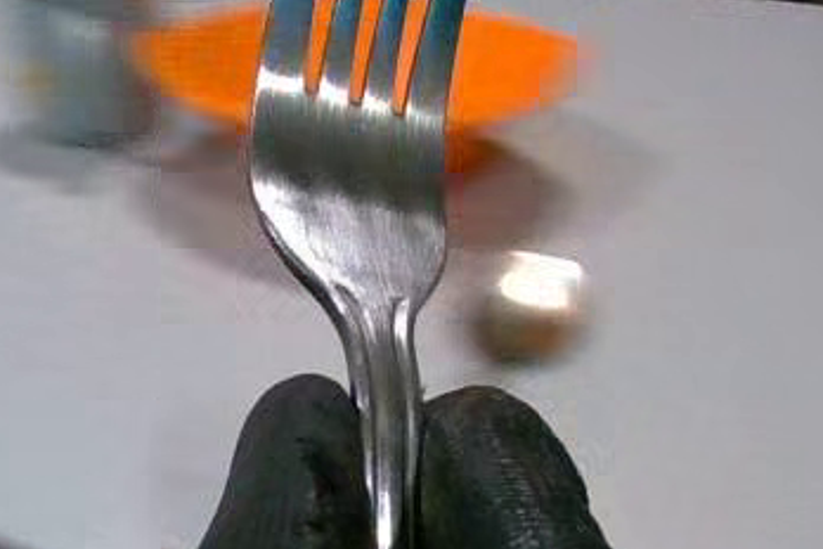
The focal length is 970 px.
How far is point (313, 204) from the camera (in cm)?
11.6
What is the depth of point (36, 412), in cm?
31.2
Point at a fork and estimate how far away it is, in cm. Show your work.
Location: (346, 138)
Opposite edges: (252, 181), (442, 204)
Size in the image = sqrt((442 - 252)^2 + (204 - 181)^2) = 191 px
Actual size: about 2.4 cm
Distance = focal length * actual size / size in the image = 970 * 2.4 / 191 = 12.2 cm
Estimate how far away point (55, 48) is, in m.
0.43
